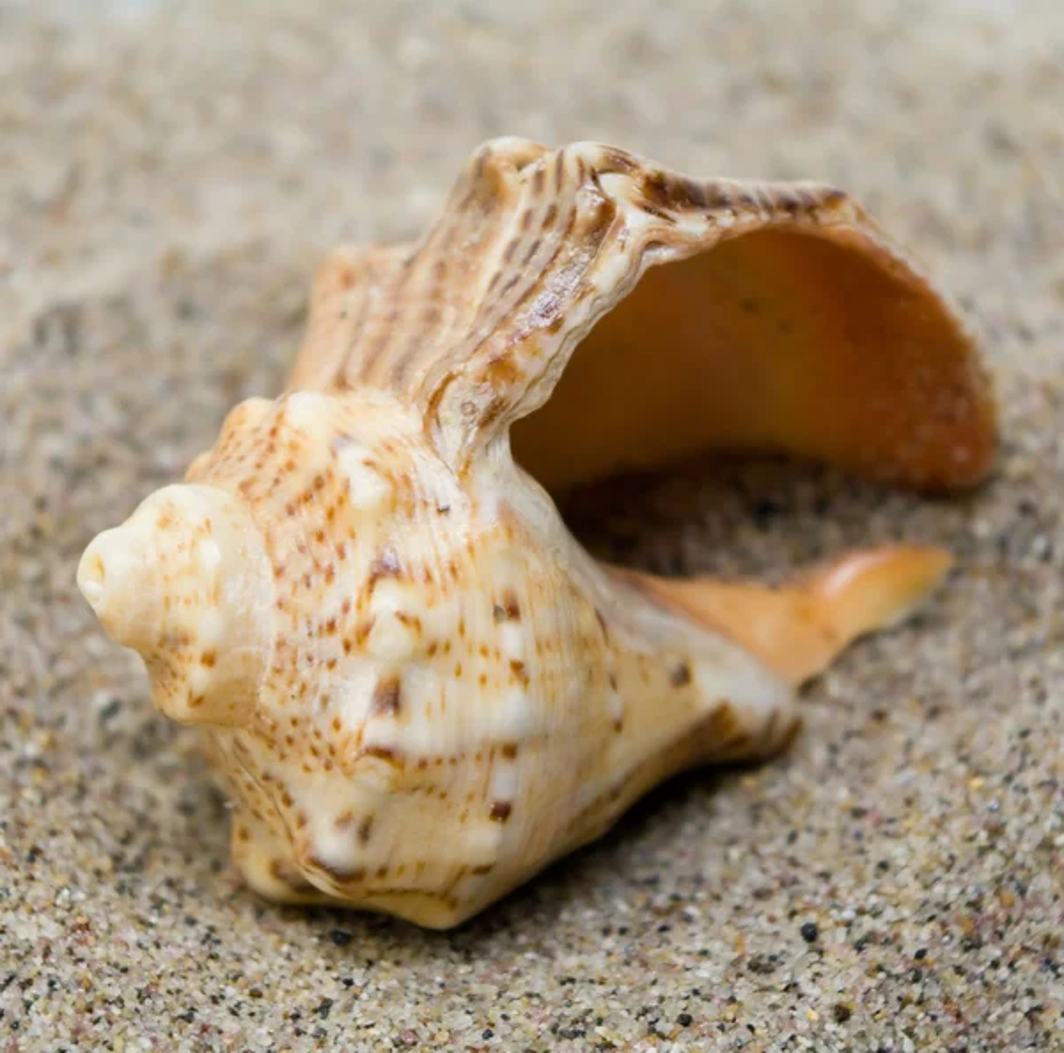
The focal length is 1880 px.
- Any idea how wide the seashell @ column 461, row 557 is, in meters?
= 0.047
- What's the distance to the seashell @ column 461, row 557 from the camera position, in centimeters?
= 10.0
